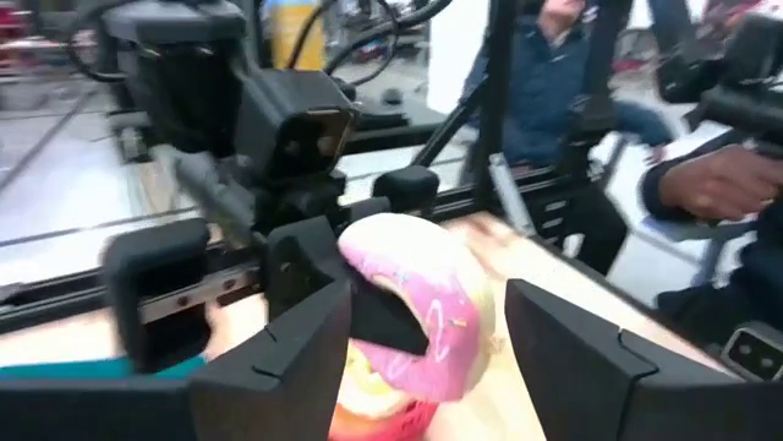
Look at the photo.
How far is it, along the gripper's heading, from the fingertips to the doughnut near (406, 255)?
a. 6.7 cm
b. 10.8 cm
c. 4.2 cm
c. 4.2 cm
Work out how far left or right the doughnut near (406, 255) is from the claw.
0.6 cm left
